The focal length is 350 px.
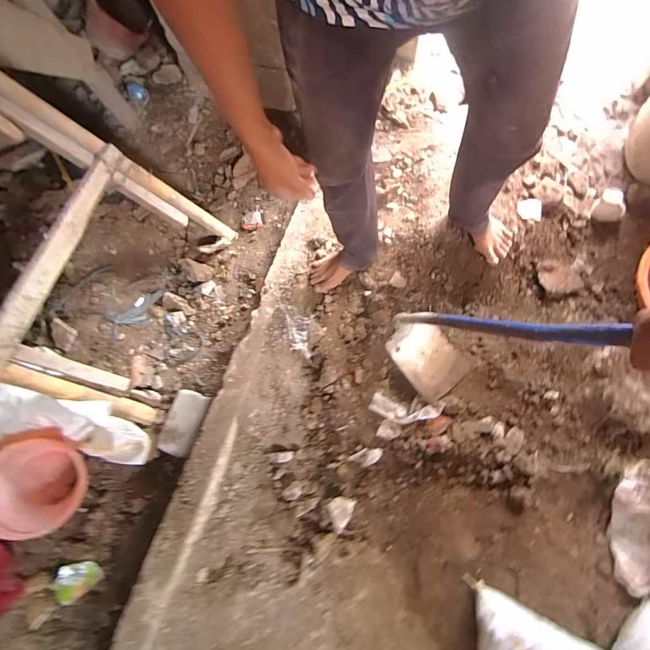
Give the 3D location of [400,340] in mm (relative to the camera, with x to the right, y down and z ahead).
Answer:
(227, 47, 1069)

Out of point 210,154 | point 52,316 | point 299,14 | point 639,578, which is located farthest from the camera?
point 210,154

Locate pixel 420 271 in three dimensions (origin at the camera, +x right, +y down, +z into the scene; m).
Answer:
(0.293, -0.165, 1.091)

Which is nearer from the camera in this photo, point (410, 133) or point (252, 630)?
point (252, 630)

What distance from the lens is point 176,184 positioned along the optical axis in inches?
52.22

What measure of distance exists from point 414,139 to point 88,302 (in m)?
1.207

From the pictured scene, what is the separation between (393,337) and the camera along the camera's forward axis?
1.068m

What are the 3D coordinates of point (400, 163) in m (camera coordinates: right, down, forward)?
(0.254, -0.541, 1.189)

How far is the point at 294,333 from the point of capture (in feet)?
3.489

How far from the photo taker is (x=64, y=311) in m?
1.130

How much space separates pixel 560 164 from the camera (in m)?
1.189

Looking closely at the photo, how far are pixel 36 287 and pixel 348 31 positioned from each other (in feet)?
2.686

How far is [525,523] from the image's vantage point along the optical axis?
35.86 inches

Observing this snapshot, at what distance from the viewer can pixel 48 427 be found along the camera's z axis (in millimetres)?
1001

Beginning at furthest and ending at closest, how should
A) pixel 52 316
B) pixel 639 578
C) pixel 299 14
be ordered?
1. pixel 52 316
2. pixel 639 578
3. pixel 299 14

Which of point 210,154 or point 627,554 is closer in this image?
point 627,554

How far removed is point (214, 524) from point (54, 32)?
4.797ft

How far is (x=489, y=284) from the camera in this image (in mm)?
1114

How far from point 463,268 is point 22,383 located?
1.208 metres

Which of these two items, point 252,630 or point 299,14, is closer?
point 299,14

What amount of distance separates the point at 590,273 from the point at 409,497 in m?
0.888

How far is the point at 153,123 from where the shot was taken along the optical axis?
134.4 centimetres

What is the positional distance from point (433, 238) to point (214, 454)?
89.5cm
